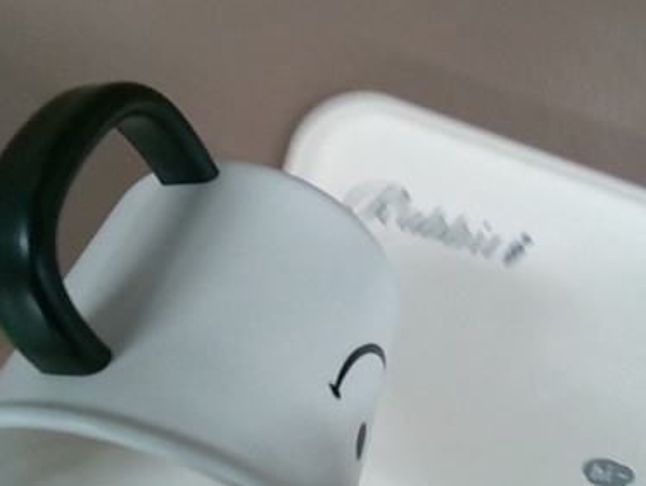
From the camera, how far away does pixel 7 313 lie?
0.113 metres

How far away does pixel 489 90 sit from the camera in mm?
295

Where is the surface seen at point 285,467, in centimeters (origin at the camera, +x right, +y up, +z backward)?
(-0.7, -4.4, -12.7)

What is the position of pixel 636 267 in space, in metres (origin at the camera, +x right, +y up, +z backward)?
(0.147, -0.011, -0.303)

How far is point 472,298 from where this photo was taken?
12.33 inches

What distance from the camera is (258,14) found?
298 mm

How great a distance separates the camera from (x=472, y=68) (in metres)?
0.294

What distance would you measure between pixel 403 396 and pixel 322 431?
0.640ft

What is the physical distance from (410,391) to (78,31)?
0.221 meters

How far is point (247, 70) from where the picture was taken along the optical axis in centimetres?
30.3

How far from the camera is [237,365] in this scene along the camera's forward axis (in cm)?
13.3

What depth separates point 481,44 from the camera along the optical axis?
11.50 inches

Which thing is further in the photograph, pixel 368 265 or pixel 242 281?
pixel 368 265

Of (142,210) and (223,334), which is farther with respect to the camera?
(142,210)

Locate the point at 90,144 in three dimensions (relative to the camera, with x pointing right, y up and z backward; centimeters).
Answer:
(-4.1, 1.7, -12.4)

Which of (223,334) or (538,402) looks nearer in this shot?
(223,334)

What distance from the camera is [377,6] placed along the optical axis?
0.293 metres

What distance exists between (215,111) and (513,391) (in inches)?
7.62

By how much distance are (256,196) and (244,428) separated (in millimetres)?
56

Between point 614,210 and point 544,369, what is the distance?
8.3 centimetres

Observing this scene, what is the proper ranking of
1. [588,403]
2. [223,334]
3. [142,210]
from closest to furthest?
[223,334]
[142,210]
[588,403]

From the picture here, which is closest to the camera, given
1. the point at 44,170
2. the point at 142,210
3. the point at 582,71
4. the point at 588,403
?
the point at 44,170
